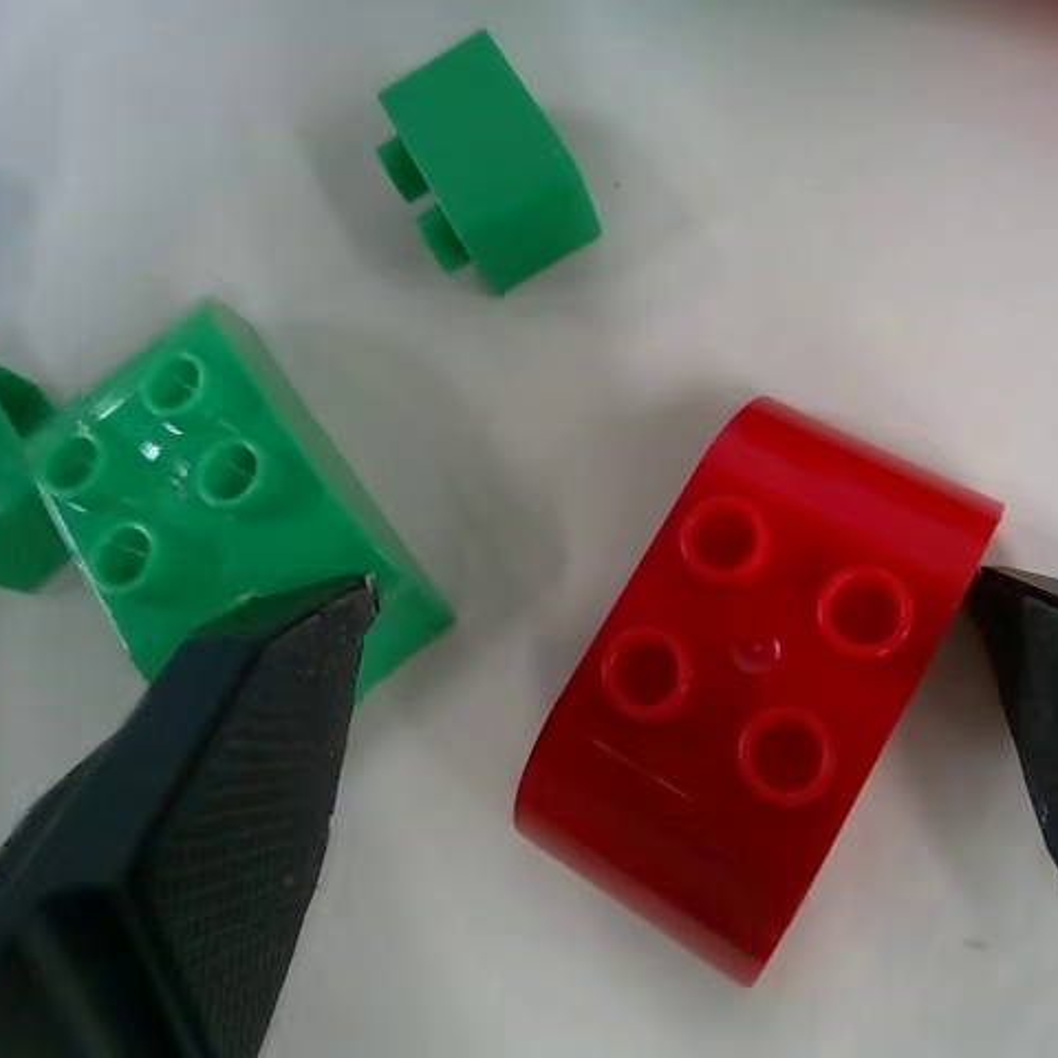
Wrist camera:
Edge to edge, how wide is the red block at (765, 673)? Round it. 3 centimetres
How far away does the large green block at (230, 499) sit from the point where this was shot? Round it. 11 centimetres
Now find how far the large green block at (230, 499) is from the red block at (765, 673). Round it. 7 centimetres
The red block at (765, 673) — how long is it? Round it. 5 centimetres
